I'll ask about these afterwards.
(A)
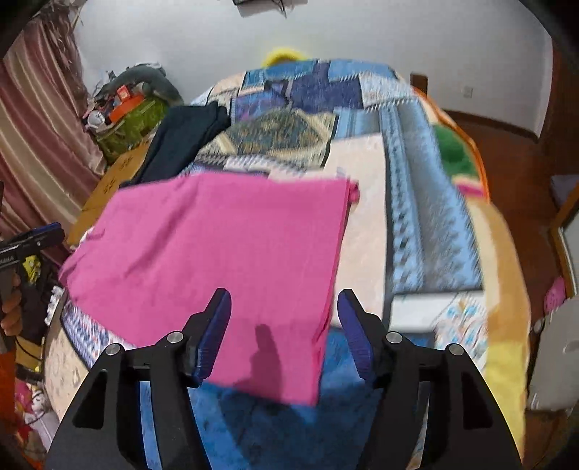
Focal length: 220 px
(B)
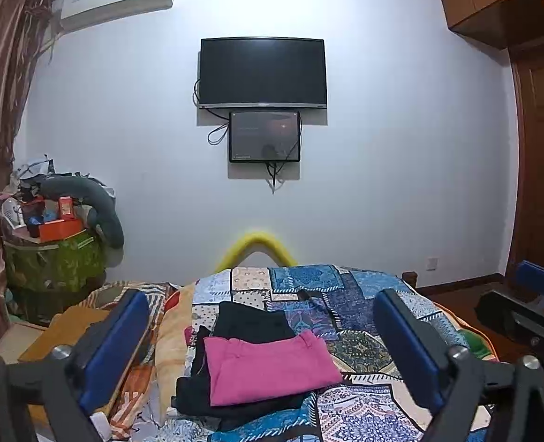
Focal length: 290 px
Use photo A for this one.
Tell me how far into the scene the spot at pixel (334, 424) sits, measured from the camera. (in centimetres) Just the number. 10.5
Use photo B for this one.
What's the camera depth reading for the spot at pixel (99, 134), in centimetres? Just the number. 152.9
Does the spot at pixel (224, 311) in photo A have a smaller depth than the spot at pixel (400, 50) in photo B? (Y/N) Y
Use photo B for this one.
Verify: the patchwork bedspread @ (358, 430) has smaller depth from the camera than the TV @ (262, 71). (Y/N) Y
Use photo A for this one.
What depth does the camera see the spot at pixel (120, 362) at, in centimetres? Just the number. 5.3
